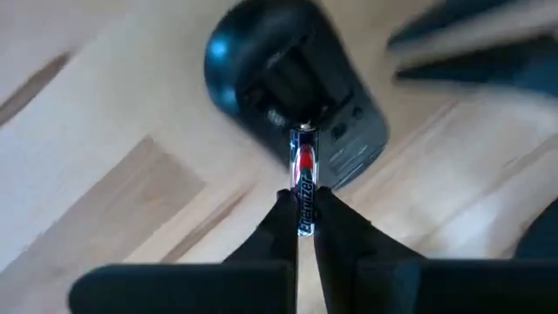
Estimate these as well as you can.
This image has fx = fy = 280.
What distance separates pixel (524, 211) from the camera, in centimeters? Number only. 27.1
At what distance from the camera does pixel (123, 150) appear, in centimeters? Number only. 14.0
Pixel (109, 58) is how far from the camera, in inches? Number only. 4.8
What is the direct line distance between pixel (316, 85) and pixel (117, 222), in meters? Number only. 0.130
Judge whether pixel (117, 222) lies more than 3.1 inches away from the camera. Yes
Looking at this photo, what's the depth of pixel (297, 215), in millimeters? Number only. 85
